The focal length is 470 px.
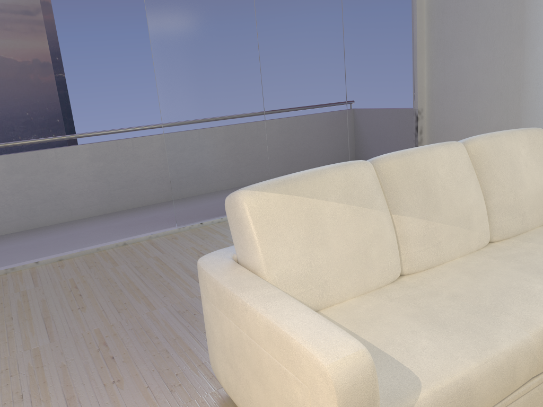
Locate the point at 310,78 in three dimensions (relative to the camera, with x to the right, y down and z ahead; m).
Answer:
(0.38, -1.23, 4.62)

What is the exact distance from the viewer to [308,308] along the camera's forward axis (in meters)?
1.32

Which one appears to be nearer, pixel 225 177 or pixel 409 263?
pixel 409 263

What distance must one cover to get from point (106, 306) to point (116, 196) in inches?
92.1

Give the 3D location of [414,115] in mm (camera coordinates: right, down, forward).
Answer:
(1666, -1019, 5462)

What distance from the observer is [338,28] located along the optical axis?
4.70 meters

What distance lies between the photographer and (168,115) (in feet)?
13.0

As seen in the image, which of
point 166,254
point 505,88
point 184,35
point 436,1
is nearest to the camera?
point 166,254

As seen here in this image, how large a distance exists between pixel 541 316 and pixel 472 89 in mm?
3897

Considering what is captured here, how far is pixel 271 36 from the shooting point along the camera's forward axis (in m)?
4.33

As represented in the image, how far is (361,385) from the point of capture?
1.09 meters

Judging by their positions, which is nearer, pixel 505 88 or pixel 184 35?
pixel 184 35

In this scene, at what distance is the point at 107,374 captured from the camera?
210cm

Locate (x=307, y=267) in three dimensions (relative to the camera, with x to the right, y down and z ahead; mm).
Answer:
(127, 226, 1663)

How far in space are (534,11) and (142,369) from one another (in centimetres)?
437

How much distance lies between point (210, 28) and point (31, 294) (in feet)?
8.28

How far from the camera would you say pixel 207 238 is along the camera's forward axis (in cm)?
391

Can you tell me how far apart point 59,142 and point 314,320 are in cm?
993

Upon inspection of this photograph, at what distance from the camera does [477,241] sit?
83.0 inches

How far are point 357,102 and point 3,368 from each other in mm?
3970

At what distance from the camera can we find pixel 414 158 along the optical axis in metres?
2.01

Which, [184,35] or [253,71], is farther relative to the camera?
[253,71]

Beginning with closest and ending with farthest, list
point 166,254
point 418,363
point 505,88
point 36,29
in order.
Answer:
point 418,363 → point 166,254 → point 505,88 → point 36,29
